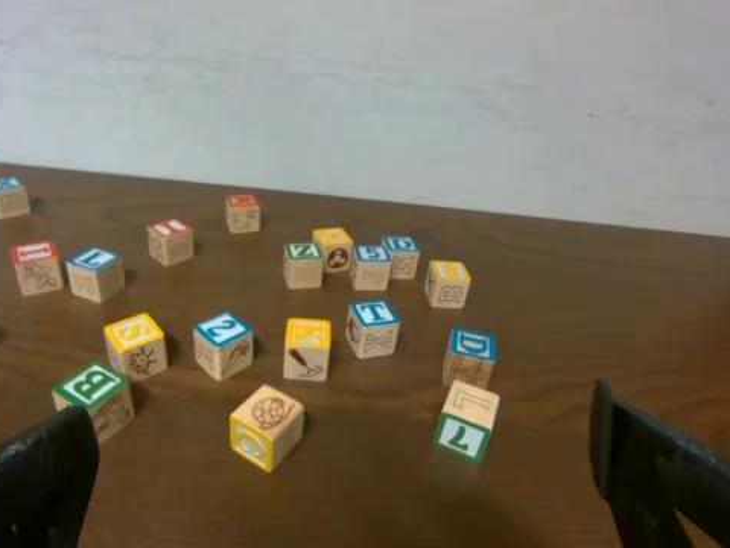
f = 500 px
Prompt: What's the distance from my viewpoint to point column 642, row 341?
(1) 24.5cm
(2) 43.5cm
Response: (2) 43.5cm

Prompt: What's the distance from my viewpoint to point column 11, row 366?
(1) 14.6cm
(2) 6.8cm
(3) 31.2cm
(4) 66.6cm
Response: (3) 31.2cm

Prompt: What's the distance from my viewpoint to point column 157, row 285?
(1) 40.9cm
(2) 22.3cm
Response: (1) 40.9cm

Prompt: What's the distance from my viewpoint to point column 552, row 119?
(1) 17.5cm
(2) 104.9cm
(3) 57.8cm
(4) 31.8cm
Response: (3) 57.8cm

